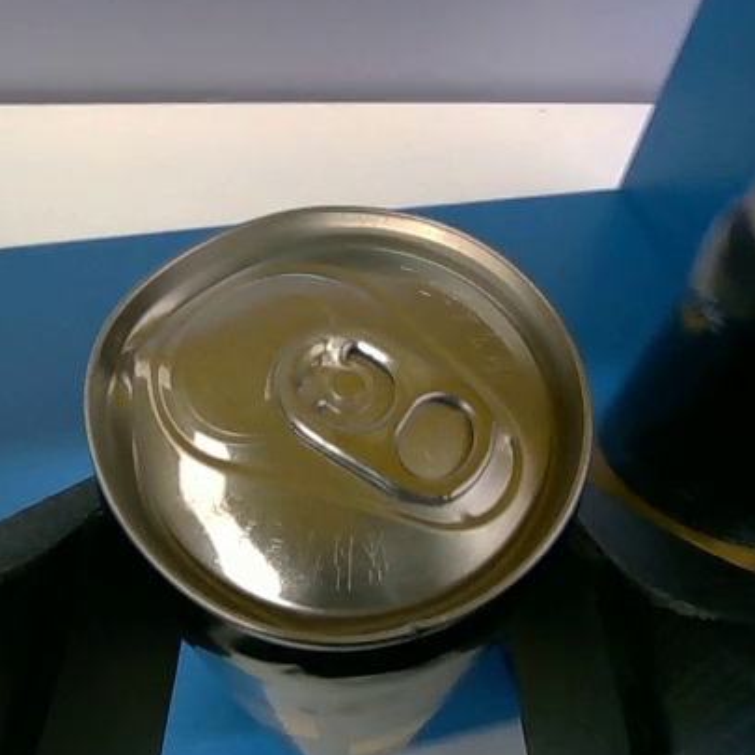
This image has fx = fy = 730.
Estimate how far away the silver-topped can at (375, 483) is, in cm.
8.7
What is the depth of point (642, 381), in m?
0.132
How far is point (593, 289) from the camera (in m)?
0.296
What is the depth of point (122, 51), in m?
0.340
